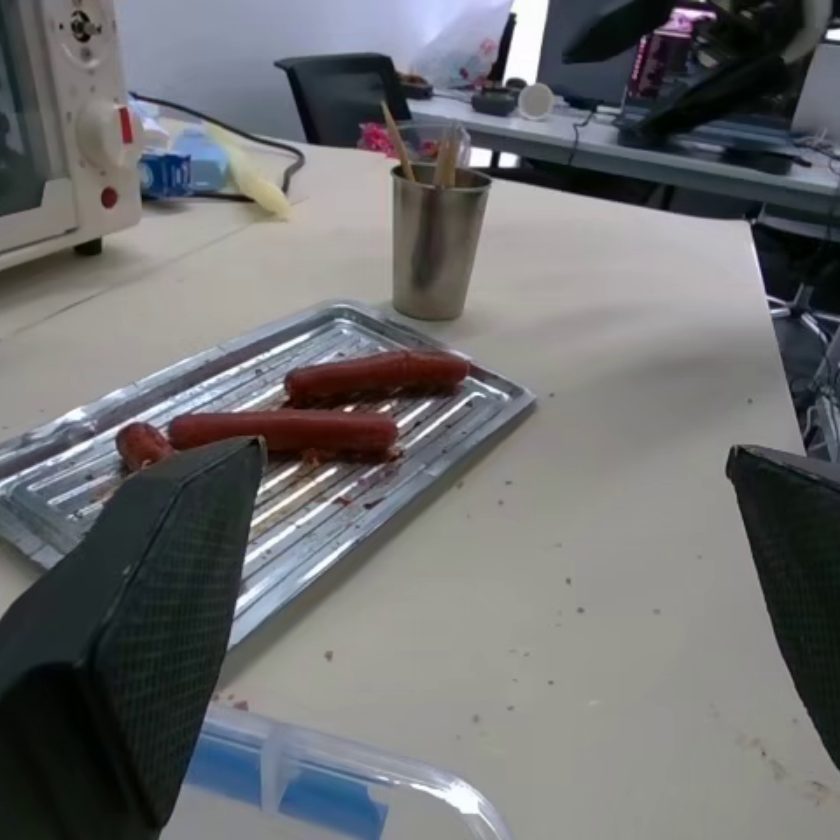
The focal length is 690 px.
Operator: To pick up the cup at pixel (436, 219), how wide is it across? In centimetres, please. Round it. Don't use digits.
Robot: five centimetres
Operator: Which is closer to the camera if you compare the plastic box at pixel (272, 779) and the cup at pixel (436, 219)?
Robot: the plastic box
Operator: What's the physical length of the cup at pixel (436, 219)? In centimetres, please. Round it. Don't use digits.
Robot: eight centimetres
